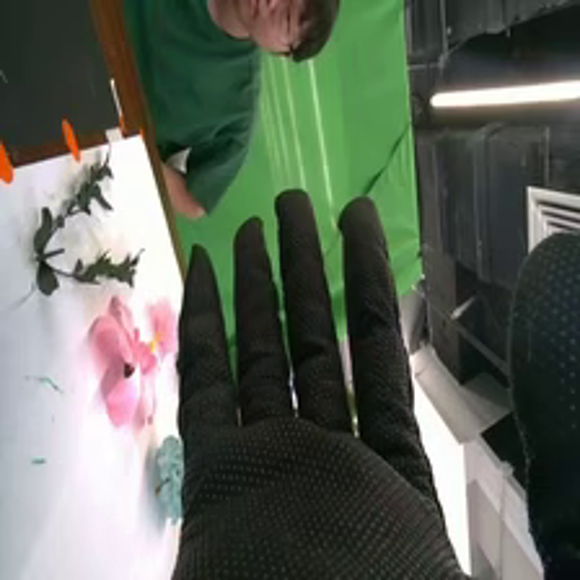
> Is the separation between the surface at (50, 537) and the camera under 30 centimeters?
yes
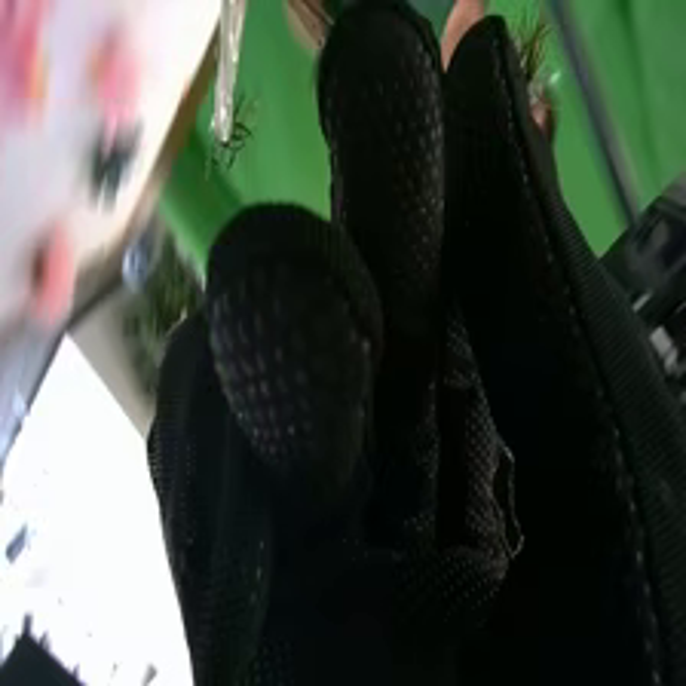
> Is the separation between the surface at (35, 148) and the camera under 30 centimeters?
yes
